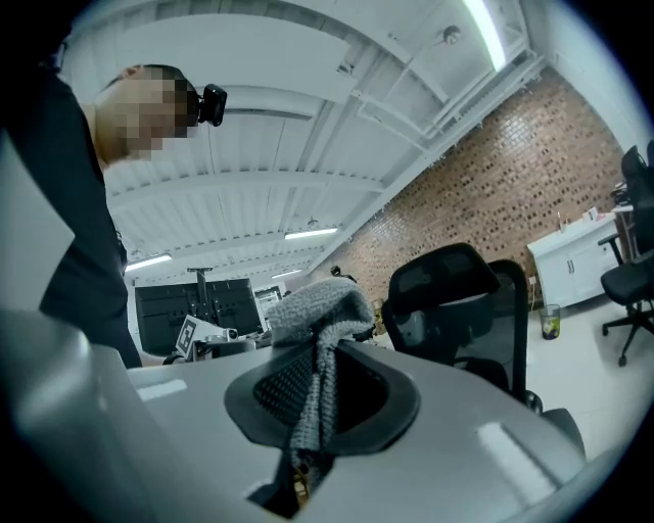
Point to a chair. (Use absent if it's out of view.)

460,301

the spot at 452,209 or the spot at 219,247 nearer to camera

spot at 452,209

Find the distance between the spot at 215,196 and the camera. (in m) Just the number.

1.79

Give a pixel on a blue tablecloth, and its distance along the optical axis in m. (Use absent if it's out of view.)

absent

